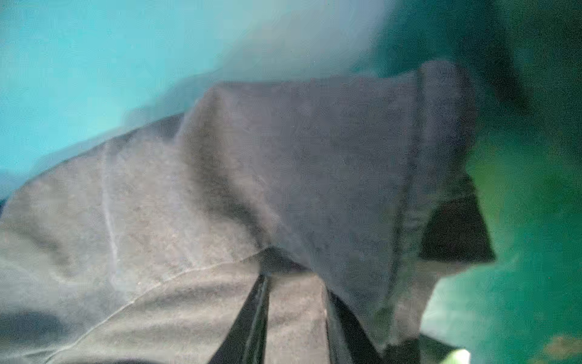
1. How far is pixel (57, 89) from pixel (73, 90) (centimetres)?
0.9 cm
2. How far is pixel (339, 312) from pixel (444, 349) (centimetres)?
6.6 cm
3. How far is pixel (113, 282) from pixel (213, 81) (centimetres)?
10.1 cm
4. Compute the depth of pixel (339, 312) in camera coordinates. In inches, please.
2.8 in
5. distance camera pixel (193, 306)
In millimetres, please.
100 mm
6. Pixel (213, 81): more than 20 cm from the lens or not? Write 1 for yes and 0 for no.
0
